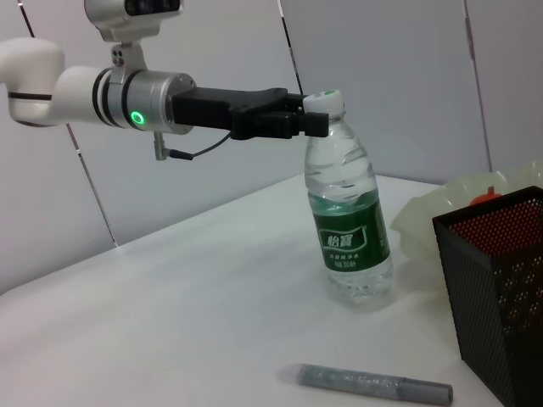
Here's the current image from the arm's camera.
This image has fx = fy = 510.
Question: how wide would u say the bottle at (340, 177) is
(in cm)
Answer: 6.0cm

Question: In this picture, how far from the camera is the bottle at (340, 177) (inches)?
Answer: 17.0in

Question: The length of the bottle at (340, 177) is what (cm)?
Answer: 19.0cm

